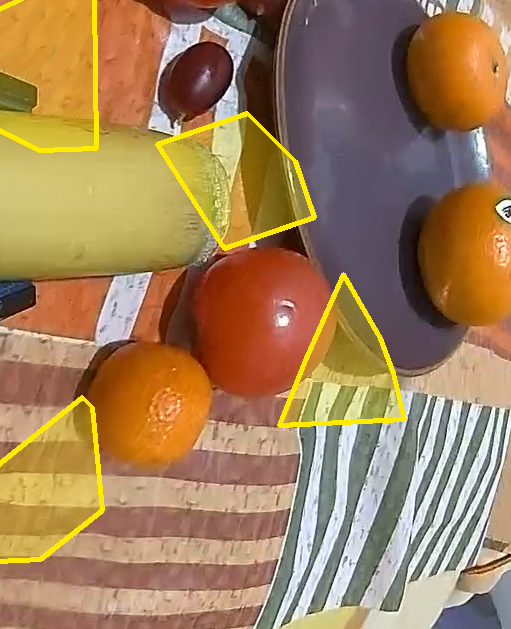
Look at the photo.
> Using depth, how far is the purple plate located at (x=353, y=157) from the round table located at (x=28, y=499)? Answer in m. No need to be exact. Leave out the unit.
0.18
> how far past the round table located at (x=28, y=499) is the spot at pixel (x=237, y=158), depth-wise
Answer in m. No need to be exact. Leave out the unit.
0.03
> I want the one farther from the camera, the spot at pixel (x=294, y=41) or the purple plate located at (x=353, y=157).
purple plate located at (x=353, y=157)
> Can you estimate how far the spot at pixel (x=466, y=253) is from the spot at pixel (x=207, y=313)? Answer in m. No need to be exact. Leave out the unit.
0.13
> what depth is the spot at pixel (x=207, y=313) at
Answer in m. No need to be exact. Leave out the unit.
0.15
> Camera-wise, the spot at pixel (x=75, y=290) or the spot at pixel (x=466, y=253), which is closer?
spot at pixel (x=75, y=290)
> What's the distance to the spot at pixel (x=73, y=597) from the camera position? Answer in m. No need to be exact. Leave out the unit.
0.16
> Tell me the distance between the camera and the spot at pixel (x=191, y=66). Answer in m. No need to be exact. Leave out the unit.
0.15
